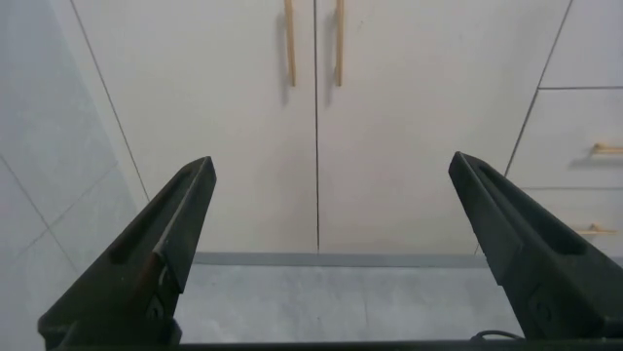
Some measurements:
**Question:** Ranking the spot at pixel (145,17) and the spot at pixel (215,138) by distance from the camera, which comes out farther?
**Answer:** The farther one is the spot at pixel (215,138).

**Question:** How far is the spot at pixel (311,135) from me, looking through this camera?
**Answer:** About 61.6 centimetres.

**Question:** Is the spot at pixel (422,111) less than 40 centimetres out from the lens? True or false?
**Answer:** False

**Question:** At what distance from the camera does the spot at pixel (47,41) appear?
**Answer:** Maybe 49.6 centimetres.

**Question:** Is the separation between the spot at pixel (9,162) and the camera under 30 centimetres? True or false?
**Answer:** False

